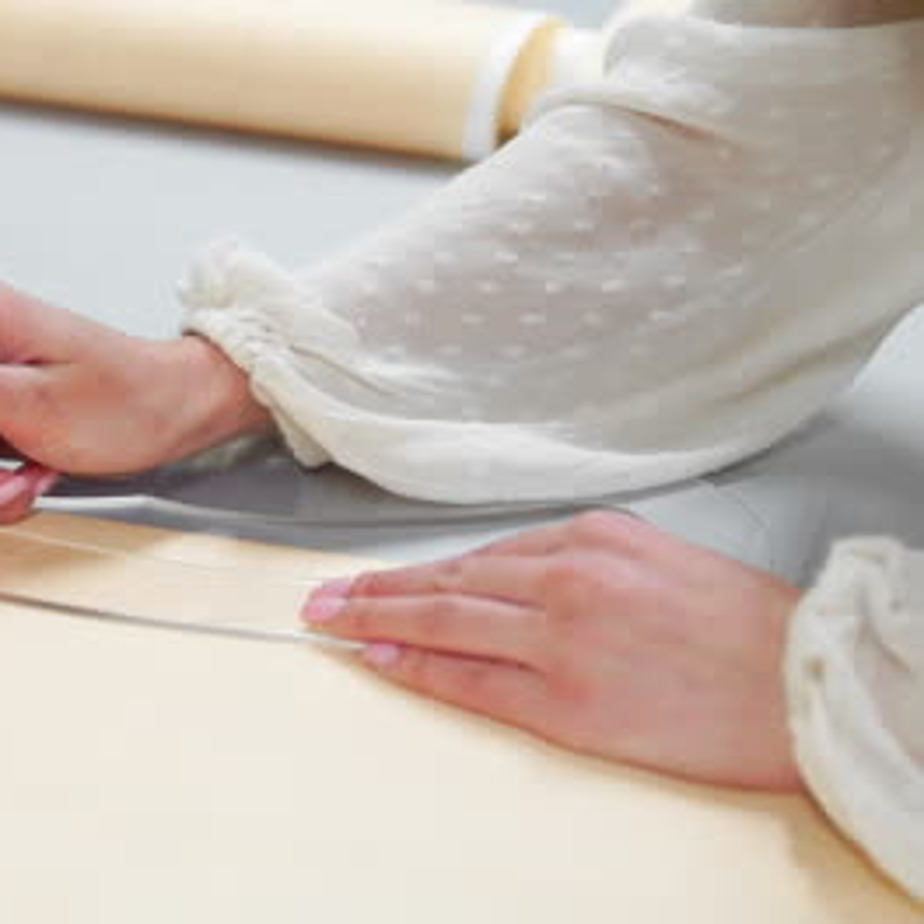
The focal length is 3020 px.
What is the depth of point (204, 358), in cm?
104.6
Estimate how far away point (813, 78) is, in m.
1.043
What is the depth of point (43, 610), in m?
0.977
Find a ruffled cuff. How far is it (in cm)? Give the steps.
Pixel: (250, 323)
Edge pixels: (215, 246), (313, 463)
Size in the image = sqrt((313 - 215)^2 + (463 - 246)^2) = 238 px
Real size: about 8.3 cm
Depth = focal length * real size / size in the image = 3020 * 8.3 / 238 = 105.3 cm
